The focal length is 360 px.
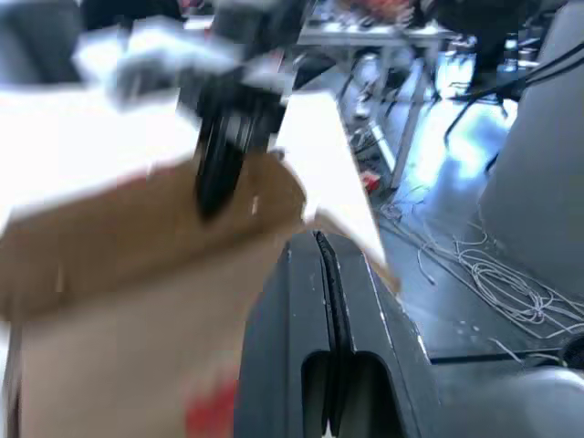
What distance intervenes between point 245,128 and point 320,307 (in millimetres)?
168

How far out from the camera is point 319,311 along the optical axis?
2.50 inches

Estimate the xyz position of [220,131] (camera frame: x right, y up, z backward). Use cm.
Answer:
(-4.2, 5.3, -21.3)

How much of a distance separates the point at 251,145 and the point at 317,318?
17.4 cm

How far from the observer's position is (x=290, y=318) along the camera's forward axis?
6.1 cm

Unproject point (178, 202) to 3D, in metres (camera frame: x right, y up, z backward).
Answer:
(-0.077, 0.013, -0.244)

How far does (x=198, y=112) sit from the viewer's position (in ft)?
0.685

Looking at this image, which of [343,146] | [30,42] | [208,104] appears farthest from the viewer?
[30,42]

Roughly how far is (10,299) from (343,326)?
24.7cm

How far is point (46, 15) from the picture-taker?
0.851m

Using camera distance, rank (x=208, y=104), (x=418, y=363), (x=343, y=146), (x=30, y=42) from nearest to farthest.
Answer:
1. (x=418, y=363)
2. (x=208, y=104)
3. (x=343, y=146)
4. (x=30, y=42)

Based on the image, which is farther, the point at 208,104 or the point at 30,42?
the point at 30,42

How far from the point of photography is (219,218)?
258mm

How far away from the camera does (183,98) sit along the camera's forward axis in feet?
0.675

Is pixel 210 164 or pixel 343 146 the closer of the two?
pixel 210 164

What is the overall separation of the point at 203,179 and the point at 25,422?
158 millimetres

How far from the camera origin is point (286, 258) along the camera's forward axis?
0.253 ft

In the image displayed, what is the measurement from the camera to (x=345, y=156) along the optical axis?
1.616ft

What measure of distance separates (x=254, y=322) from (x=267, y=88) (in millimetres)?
167

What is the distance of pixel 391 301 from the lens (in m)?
0.068

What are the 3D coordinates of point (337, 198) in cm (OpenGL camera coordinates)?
(5.1, 2.5, -41.0)

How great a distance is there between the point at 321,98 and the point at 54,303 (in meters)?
0.556
